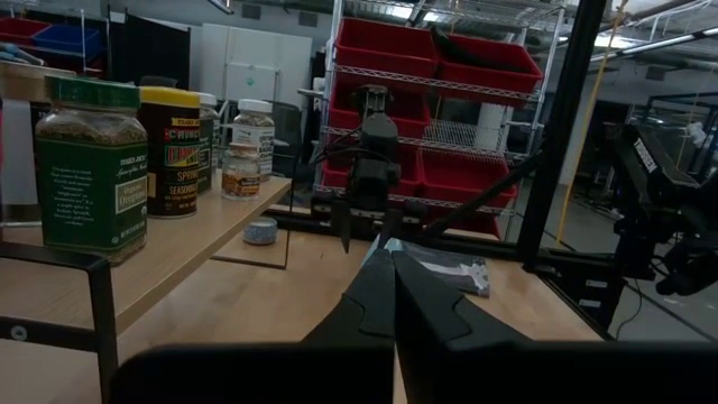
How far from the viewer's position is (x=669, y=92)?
4.340m

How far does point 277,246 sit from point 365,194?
0.201 meters

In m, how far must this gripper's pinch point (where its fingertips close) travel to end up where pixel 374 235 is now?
0.659

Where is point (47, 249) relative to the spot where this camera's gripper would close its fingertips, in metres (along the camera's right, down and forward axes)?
(-0.144, 0.000, 0.043)

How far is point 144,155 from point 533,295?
0.597m

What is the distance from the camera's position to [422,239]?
0.745 meters

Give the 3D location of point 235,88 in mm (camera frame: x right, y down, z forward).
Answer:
(-1240, -1147, 3545)

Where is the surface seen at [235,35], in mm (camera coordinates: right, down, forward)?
(-1216, -1630, 3466)

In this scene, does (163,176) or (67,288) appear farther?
(163,176)

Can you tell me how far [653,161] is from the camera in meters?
0.719

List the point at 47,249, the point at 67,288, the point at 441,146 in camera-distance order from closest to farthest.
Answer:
the point at 47,249 < the point at 67,288 < the point at 441,146

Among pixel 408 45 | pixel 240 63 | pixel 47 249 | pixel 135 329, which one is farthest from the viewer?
pixel 240 63

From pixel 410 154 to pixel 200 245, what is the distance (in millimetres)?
1977

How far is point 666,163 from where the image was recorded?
2.332 ft

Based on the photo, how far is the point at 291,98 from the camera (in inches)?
142.35

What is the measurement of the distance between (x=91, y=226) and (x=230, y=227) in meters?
0.115

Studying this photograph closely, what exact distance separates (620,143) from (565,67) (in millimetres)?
255

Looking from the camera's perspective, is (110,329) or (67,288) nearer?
(110,329)

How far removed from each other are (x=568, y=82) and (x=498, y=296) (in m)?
0.409

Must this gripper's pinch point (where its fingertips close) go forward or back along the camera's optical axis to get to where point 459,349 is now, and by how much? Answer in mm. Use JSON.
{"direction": "back", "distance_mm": 53}

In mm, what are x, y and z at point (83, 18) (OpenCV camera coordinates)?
(-2012, -1351, 2602)

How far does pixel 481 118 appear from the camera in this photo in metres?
2.233

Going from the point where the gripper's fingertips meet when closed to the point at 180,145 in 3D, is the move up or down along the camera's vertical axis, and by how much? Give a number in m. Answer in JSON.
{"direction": "up", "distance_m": 0.069}

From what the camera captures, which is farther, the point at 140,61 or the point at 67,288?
the point at 140,61

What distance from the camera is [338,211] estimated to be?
1.855 feet

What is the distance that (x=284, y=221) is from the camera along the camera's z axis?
0.755m

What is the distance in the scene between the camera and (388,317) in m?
0.067
